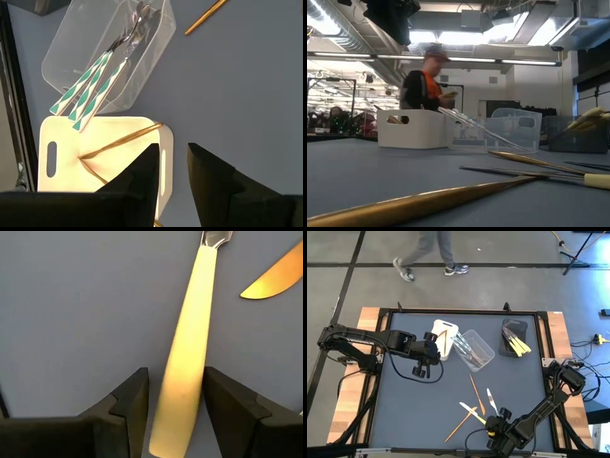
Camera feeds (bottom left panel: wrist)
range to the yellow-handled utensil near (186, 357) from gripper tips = 18 mm
